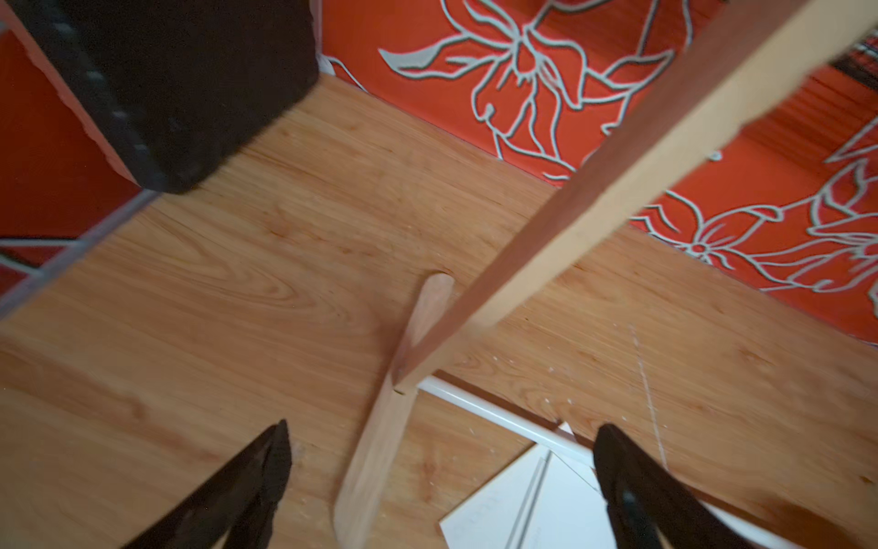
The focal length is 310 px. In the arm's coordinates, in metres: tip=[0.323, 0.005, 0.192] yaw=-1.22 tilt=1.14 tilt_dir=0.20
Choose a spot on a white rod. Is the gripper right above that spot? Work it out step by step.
White rod: pixel (571, 450)
Spot straight below the gripper: (375, 480)
Gap right in the image ~ 0.170 m
Gap up in the image ~ 0.023 m
Image right, in the arm's axes = (cos(yaw), sin(yaw)) = (cos(-1.22), sin(-1.22)) = (0.344, -0.939)
Image up, in the arm's axes = (-sin(yaw), cos(yaw)) = (0.939, 0.344)
Move = gap right * image right + gap up * image up = 0.170 * (0.344, -0.939) + 0.023 * (0.939, 0.344) = (0.080, -0.152) m
New position = tip + move = (0.323, 0.005) + (0.080, -0.152) = (0.403, -0.147) m
Length of the move = sqrt(0.080**2 + (-0.152)**2) = 0.172 m
Lined up (within 0.02 m)? 0.172 >= 0.02, so no
